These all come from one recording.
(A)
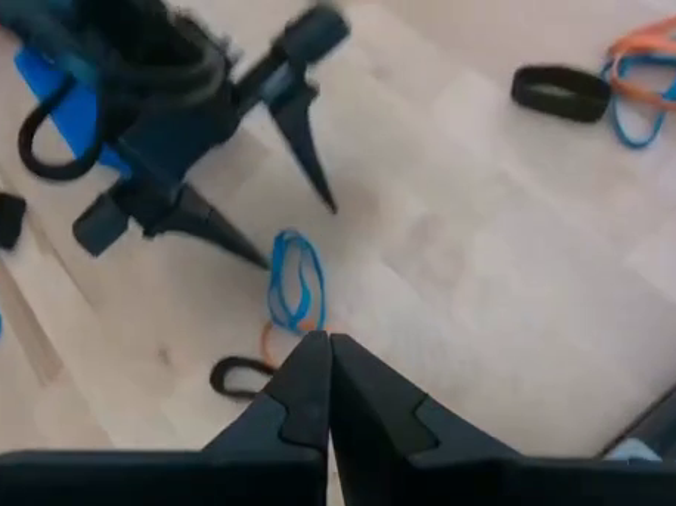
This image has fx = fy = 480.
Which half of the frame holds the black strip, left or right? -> Right.
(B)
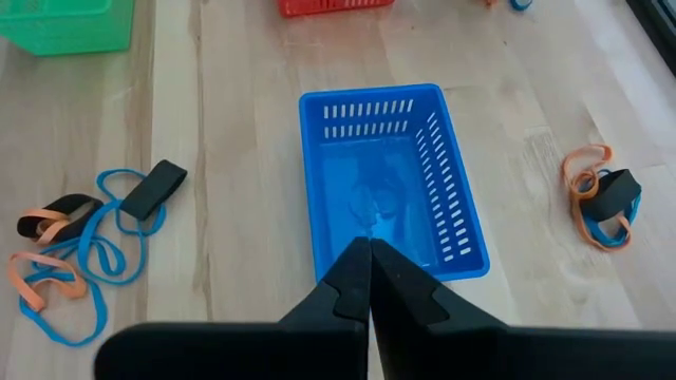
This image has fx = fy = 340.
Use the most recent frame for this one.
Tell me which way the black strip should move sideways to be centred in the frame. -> Right.
